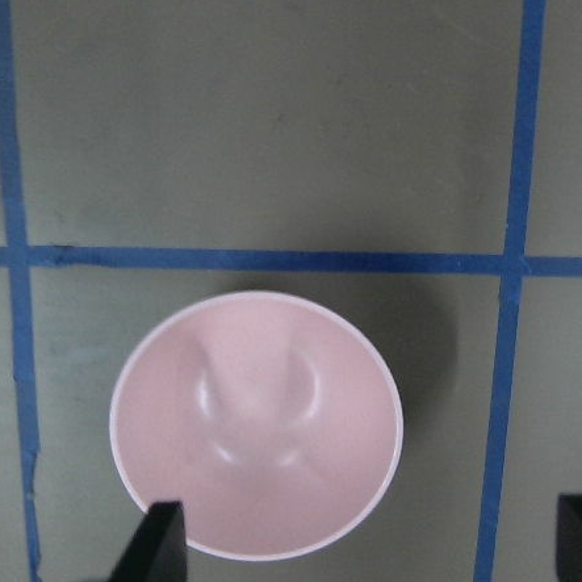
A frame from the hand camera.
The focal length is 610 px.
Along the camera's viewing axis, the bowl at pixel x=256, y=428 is 306 mm out.
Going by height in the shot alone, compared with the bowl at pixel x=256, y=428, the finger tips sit lower.
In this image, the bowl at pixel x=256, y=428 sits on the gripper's left.
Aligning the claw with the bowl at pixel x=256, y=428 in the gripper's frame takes 46 mm left and 26 mm down.
